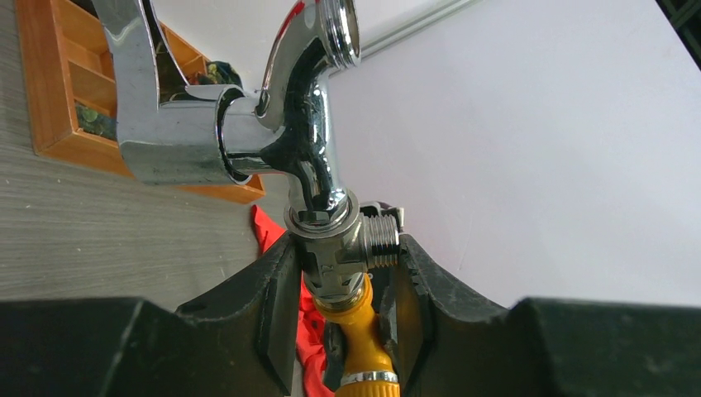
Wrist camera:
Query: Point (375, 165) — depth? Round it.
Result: From the lens, point (375, 165) is about 88 centimeters away.
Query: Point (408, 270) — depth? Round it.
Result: From the lens, point (408, 270) is about 10 centimeters away.
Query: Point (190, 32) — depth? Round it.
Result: From the lens, point (190, 32) is about 66 centimeters away.
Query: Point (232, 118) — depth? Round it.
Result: From the lens, point (232, 118) is about 10 centimeters away.
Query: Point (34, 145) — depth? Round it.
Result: From the lens, point (34, 145) is about 33 centimeters away.
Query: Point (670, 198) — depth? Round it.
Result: From the lens, point (670, 198) is about 71 centimeters away.
